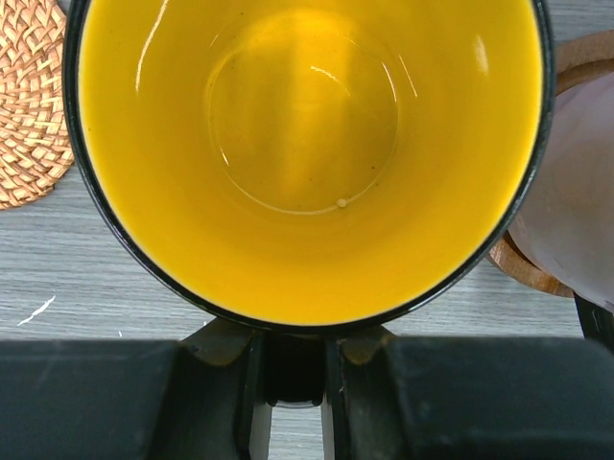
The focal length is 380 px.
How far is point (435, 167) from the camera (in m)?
0.102
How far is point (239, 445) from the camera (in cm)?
7.7
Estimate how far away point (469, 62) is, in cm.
8.1
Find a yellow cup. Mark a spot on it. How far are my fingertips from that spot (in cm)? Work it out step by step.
Where the fingertips would meet: at (296, 279), depth ≈ 14.9 cm
Yellow cup: at (308, 162), depth ≈ 14.8 cm
Forward = object depth - fingertip depth = 14.8 - 14.9 = -0.1 cm
Right of the fingertips ≈ 0.5 cm
Down from the fingertips ≈ -4.6 cm
Distance = √(forward² + right² + down²) = √((-0.1)² + 0.5² + (-4.6)²) = 4.6 cm
